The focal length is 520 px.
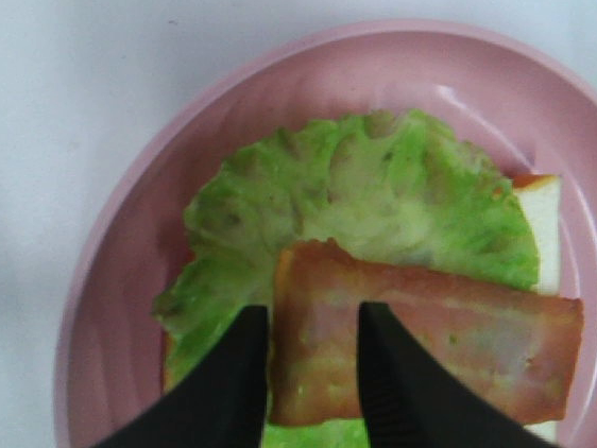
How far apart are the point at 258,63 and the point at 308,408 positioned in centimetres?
8.7

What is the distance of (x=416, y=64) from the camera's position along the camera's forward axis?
0.524 ft

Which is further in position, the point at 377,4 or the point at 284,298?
the point at 377,4

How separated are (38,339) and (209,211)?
0.07 m

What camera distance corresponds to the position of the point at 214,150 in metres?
0.15

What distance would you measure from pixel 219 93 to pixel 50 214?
0.06 metres

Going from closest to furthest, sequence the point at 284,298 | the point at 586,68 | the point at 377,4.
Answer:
1. the point at 284,298
2. the point at 377,4
3. the point at 586,68

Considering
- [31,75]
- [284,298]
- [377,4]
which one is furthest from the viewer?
[377,4]

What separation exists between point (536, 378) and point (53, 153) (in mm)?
162

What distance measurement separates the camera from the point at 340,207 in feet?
0.49

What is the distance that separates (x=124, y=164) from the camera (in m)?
0.16

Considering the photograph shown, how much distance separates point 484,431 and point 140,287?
10.5 cm

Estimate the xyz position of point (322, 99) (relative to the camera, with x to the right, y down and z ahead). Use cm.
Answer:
(0.7, -3.8, 15.9)

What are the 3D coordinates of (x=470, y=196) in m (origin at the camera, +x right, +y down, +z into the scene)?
(0.052, -0.008, 0.159)

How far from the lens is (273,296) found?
132mm

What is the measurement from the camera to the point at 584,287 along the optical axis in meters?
0.20

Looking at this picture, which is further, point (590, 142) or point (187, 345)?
point (590, 142)

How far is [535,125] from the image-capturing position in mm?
178

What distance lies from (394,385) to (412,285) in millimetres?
72

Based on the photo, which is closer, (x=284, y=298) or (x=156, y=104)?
(x=284, y=298)

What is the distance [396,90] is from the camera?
0.549 ft

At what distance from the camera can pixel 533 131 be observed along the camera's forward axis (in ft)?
0.59

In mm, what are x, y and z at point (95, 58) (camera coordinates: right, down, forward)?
(-59, -48, 152)
